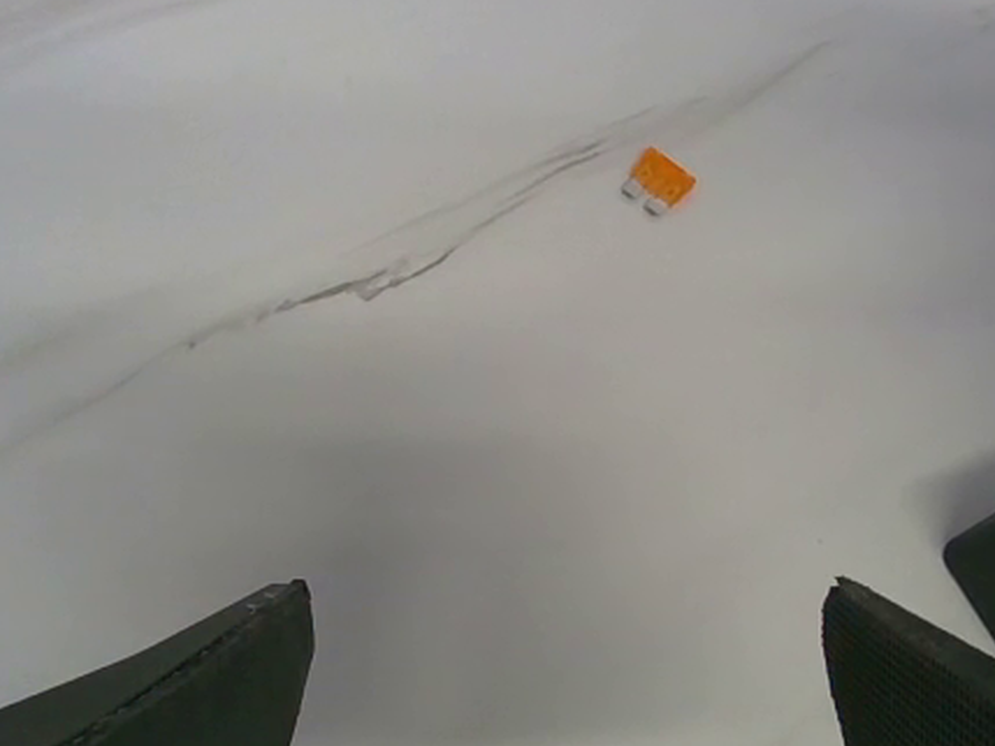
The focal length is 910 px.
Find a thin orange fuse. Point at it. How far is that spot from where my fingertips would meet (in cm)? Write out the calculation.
Where the fingertips would meet: at (527, 595), depth ≈ 15.0 cm
Thin orange fuse: at (662, 181), depth ≈ 28.8 cm
Forward = object depth - fingertip depth = 28.8 - 15.0 = 13.8 cm
Right of the fingertips ≈ 3.7 cm
Down from the fingertips ≈ -11.5 cm
Distance = √(forward² + right² + down²) = √(13.8² + 3.7² + (-11.5)²) = 18.3 cm
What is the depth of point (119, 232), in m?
0.250
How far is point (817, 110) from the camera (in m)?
0.313
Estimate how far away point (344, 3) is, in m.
0.288
